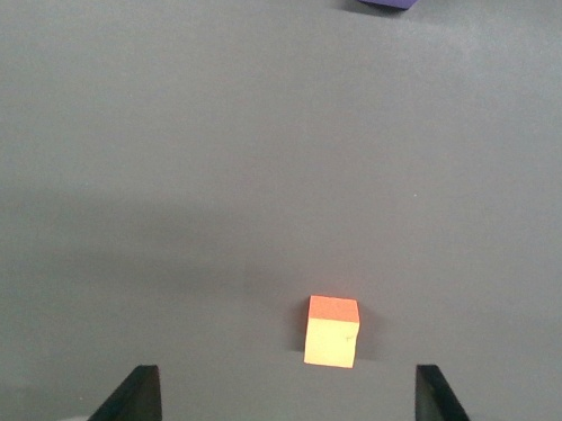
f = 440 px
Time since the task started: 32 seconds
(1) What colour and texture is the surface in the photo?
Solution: Plain, smooth grey
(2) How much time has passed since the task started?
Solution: 32 seconds have passed since the task started.
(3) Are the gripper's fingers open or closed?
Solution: Open
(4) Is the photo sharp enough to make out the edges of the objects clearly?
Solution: Yes, the edges of the objects are clear.
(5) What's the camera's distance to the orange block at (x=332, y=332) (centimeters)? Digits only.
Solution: 51
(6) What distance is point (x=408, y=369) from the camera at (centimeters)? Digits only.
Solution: 58
